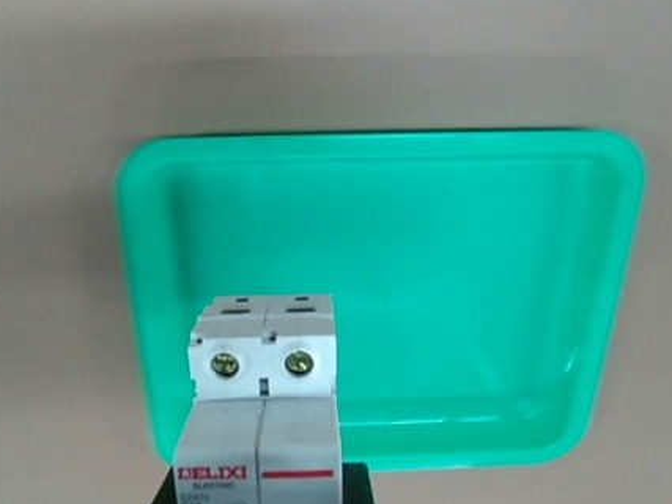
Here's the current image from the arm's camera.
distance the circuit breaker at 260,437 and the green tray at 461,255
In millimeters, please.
Looks like 321 millimeters.
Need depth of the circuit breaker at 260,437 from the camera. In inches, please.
It's about 5.2 inches away.
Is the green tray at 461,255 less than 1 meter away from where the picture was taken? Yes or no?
yes
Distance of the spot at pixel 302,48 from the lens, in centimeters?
The camera is 37.0 centimeters from the spot at pixel 302,48.
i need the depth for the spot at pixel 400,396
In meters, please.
It's about 0.477 meters away.
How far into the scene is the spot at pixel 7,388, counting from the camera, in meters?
It's about 0.449 meters away.
